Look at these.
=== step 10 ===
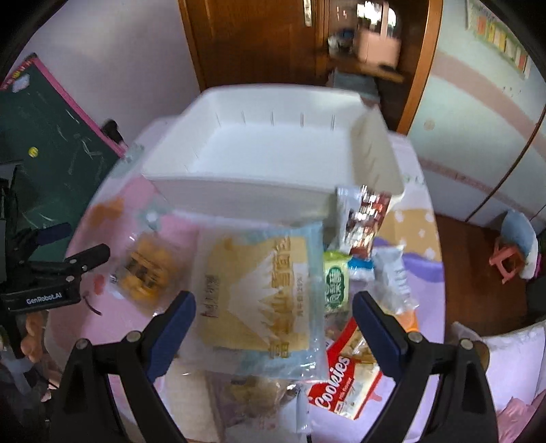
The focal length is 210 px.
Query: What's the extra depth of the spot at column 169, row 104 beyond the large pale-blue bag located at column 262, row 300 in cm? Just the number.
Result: 83.2
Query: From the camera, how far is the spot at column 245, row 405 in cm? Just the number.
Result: 14.8
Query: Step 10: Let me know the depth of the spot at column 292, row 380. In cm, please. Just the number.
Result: 15.9
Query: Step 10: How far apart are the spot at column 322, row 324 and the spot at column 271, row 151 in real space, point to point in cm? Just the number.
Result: 28.7
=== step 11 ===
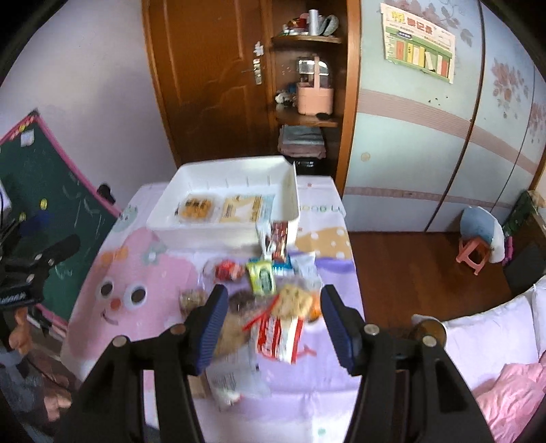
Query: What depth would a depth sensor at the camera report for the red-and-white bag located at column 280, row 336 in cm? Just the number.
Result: 27.5
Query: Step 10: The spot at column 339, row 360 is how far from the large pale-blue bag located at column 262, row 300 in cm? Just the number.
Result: 9.0
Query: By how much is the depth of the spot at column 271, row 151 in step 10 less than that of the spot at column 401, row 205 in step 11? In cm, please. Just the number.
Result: 76.4
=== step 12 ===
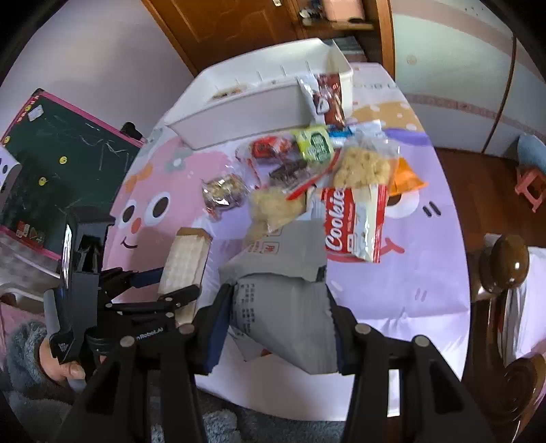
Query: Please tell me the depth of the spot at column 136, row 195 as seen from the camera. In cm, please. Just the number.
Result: 37.3
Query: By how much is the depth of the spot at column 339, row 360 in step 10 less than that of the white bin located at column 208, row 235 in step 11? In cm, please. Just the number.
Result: 22.5
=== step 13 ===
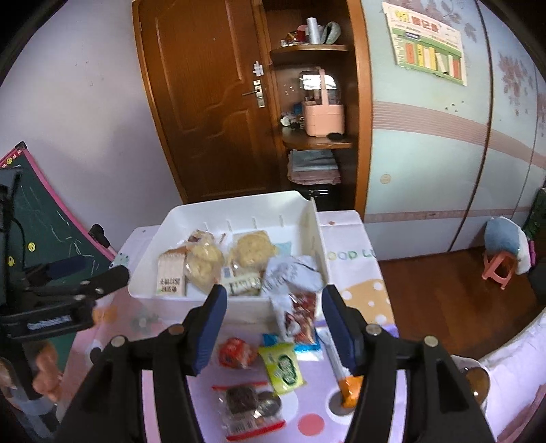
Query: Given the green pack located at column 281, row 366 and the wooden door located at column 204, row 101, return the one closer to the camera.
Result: green pack
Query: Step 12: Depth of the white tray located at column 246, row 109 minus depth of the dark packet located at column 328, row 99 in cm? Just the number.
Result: 5.0
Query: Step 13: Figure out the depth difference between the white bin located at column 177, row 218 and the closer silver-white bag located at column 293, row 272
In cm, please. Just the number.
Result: 17.4
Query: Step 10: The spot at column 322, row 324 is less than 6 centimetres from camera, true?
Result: no
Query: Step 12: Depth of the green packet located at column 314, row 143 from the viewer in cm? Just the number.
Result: 23.3
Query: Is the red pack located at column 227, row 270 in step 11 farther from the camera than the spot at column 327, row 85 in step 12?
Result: yes
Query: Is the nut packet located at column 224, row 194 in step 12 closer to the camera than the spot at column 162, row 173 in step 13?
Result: yes
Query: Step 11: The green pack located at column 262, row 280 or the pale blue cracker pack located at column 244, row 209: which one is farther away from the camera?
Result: pale blue cracker pack
